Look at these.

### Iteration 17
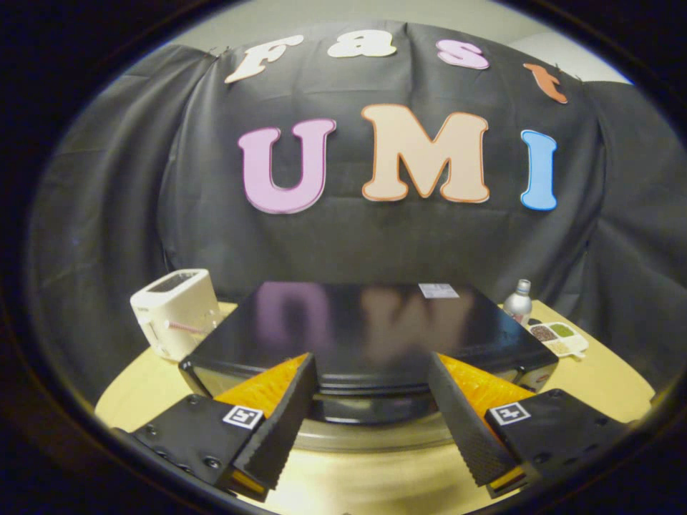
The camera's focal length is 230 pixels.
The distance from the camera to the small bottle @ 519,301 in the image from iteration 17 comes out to 0.337 m.

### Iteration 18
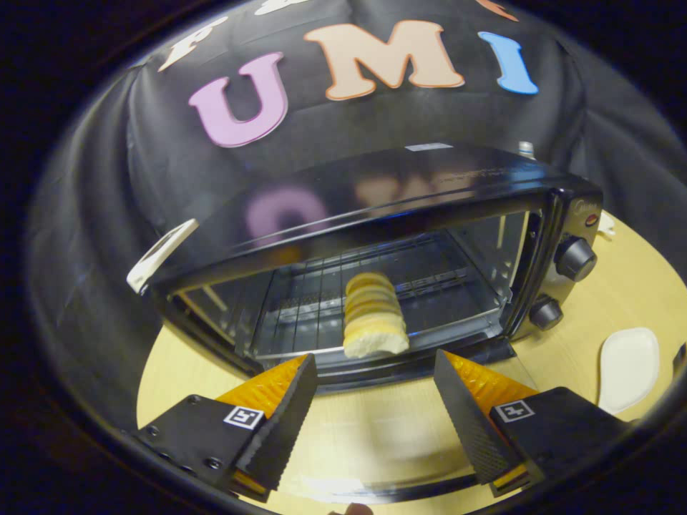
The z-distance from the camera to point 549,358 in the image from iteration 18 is 0.158 m.
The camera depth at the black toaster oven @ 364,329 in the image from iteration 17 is 0.207 m.

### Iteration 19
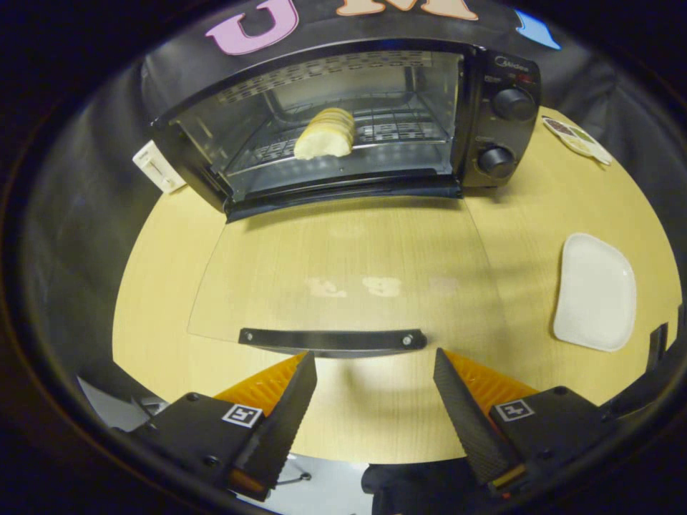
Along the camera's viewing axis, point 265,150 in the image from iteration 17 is 0.584 m out.
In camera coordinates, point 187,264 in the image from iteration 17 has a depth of 0.720 m.
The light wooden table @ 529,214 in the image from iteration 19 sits 0.208 m from the camera.
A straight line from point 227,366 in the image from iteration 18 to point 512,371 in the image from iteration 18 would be 0.285 m long.
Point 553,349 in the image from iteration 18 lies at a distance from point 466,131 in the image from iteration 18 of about 0.586 m.
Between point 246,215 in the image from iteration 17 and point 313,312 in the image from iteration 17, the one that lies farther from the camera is point 246,215 in the image from iteration 17.
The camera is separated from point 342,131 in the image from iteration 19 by 0.176 m.
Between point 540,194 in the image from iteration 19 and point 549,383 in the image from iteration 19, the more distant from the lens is point 540,194 in the image from iteration 19.
